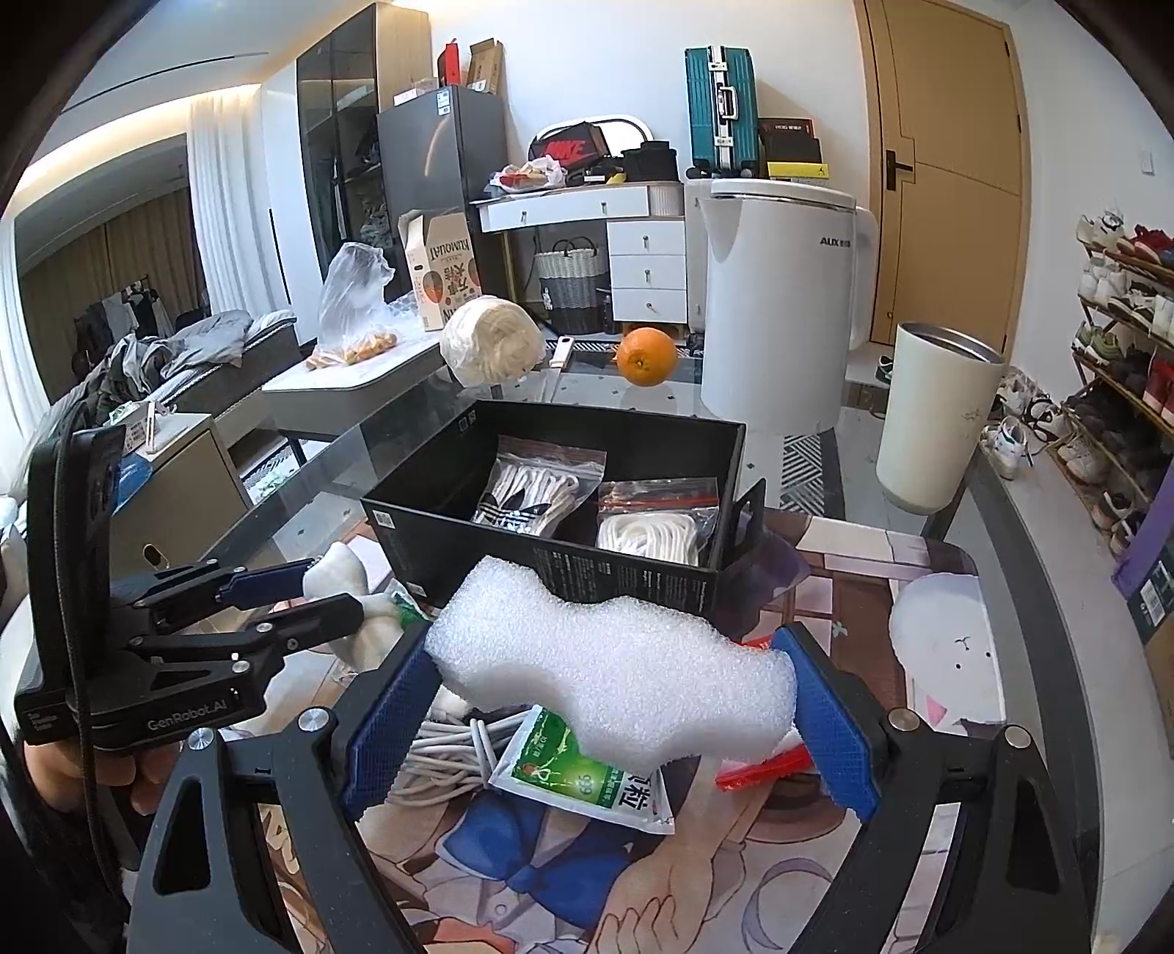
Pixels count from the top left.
### How much jaw opening does the orange require? Use inches.
2.5 inches

### what depth is the white appliance at
Use inches.
12.7 inches

### How long would a straight line from the cartoon-print mat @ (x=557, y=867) to the white foam block @ (x=609, y=668) be? Use inches.
4.3 inches

### Need the farther of the orange and the white foam block from the camera.
The orange

